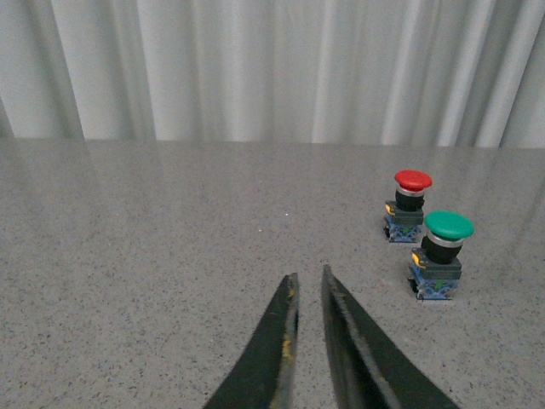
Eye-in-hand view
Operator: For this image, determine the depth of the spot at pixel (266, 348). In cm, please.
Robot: The spot at pixel (266, 348) sits about 6.9 cm away.
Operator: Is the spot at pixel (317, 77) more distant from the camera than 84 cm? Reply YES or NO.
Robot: NO
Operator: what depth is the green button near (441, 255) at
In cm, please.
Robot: The green button near (441, 255) sits about 28.5 cm away.
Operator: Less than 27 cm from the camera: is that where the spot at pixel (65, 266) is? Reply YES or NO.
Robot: NO
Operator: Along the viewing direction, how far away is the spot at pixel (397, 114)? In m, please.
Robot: The spot at pixel (397, 114) sits about 0.667 m away.
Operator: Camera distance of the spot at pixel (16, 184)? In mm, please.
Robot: Around 512 mm.
